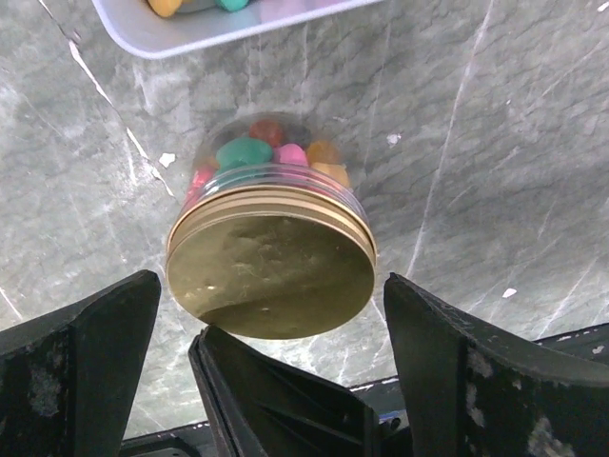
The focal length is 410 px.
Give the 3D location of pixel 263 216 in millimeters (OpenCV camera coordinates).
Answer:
(-14, -4, 134)

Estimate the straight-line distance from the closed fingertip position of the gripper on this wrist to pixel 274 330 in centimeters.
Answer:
3.4

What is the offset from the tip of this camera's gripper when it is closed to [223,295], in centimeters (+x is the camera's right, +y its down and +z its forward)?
(-1.9, 0.8, 0.9)

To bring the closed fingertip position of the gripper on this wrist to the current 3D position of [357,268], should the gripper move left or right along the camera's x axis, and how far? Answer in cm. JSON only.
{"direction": "right", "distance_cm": 3.2}

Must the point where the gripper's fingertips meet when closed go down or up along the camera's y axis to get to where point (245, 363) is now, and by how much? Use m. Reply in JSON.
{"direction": "down", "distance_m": 0.039}

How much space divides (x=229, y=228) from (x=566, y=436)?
105mm

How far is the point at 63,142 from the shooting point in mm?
188

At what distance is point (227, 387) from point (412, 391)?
7.6 cm

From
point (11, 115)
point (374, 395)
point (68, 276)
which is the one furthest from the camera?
point (374, 395)

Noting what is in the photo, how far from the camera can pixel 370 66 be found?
18.1cm

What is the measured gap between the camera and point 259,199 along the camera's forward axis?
0.449 feet

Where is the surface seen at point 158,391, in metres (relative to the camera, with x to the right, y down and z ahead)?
(-0.123, 0.137, 0.336)

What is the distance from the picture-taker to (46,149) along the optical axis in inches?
7.44

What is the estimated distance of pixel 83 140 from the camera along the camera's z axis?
18.8cm

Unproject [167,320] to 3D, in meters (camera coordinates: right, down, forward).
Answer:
(-0.094, 0.063, 0.278)

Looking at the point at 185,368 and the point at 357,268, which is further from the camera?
the point at 185,368

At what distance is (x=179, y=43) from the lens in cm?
11.4

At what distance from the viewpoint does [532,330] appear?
1.071 ft

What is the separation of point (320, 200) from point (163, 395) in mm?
280

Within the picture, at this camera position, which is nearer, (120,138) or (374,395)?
(120,138)

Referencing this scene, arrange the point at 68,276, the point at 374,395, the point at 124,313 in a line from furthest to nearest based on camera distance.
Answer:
the point at 374,395 → the point at 68,276 → the point at 124,313

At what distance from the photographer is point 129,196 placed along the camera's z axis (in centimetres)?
21.1

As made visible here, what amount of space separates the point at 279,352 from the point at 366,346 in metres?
0.068

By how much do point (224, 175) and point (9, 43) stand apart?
104 mm

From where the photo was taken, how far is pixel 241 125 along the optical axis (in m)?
0.192

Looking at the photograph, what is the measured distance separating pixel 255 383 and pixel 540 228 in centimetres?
19.6
